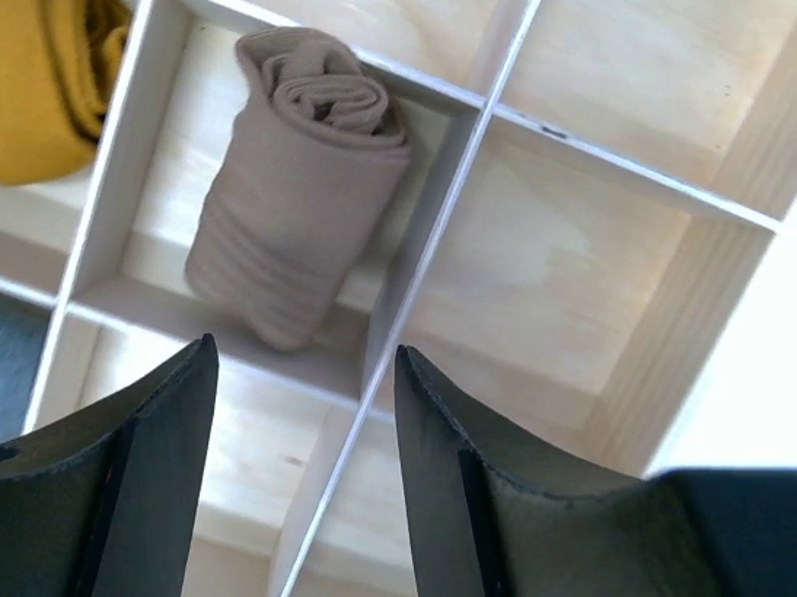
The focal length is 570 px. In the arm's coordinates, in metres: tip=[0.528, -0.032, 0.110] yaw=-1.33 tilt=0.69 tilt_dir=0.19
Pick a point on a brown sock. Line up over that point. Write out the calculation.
Brown sock: pixel (319, 152)
Where the gripper would land: (307, 313)
Gap right in the picture ≈ 0.004 m
Gap up in the picture ≈ 0.053 m
Picture right, in the arm's axes = (cos(yaw), sin(yaw)) = (cos(-1.33), sin(-1.33)) = (0.238, -0.971)
Picture up, in the arm's axes = (-sin(yaw), cos(yaw)) = (0.971, 0.238)
Move = gap right × picture right + gap up × picture up = 0.004 × (0.238, -0.971) + 0.053 × (0.971, 0.238) = (0.052, 0.009) m
Target = tip + move = (0.528, -0.032) + (0.052, 0.009) = (0.580, -0.023) m
Distance to move = √(0.052² + 0.009²) = 0.053 m
Lined up to begin with (within 0.02 m)? 0.053 ≥ 0.02, so no
